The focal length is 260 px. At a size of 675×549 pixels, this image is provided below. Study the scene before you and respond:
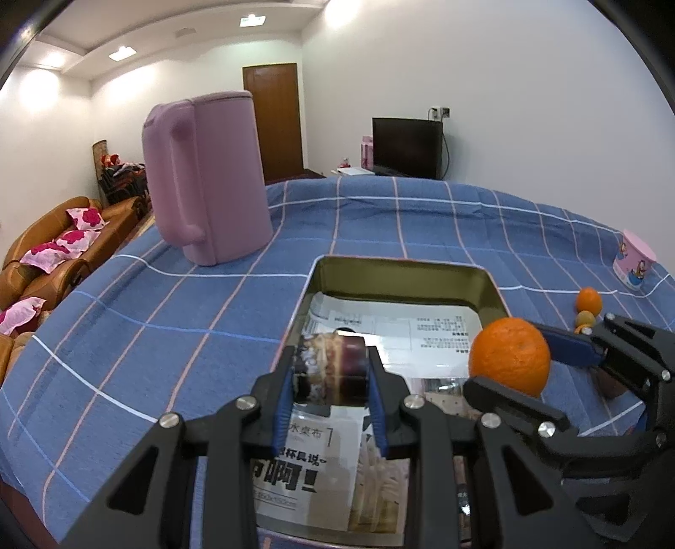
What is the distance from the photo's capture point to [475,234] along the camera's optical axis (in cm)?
33.7

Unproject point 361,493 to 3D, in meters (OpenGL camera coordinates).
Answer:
(0.017, -0.110, -0.106)

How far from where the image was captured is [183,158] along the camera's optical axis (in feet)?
0.746

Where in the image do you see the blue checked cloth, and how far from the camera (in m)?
[169,304], 0.242 m

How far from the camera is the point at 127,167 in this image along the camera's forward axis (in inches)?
96.02

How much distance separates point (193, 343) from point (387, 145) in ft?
6.647

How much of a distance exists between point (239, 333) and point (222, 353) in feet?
0.080

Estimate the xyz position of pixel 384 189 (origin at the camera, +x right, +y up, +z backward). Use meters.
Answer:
(0.086, 0.155, -0.375)

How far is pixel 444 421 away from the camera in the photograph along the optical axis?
0.067 metres

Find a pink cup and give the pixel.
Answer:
(635,260)

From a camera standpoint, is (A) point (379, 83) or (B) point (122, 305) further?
(A) point (379, 83)

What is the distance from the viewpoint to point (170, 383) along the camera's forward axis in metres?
0.161

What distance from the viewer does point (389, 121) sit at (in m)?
1.618

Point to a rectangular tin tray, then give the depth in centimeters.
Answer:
(405, 268), 21.2 centimeters

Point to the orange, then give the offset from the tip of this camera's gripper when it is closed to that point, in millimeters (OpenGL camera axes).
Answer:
[511,357], offset (81, 4, 39)

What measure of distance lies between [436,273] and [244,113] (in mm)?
280

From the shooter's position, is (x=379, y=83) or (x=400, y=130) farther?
(x=379, y=83)

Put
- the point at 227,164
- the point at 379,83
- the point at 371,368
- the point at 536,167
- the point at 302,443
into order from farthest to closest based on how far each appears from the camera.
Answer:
the point at 379,83 → the point at 536,167 → the point at 227,164 → the point at 302,443 → the point at 371,368

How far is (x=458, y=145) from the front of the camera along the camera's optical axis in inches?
51.56

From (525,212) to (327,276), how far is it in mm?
369

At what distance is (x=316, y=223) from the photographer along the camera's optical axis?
1.246ft

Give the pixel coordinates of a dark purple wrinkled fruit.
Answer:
(333, 368)
